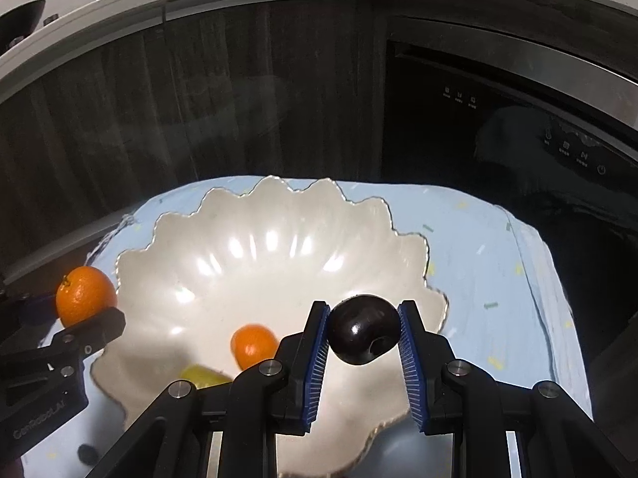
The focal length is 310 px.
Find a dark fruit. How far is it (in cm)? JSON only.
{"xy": [362, 330], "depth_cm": 10.1}
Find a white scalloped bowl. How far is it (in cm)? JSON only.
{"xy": [257, 255], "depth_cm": 30.6}
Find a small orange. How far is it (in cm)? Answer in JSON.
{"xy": [254, 343], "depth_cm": 19.4}
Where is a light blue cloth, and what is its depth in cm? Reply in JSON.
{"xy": [509, 318], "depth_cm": 25.3}
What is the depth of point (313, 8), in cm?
45.1
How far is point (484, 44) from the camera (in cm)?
34.8
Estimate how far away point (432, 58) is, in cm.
45.0
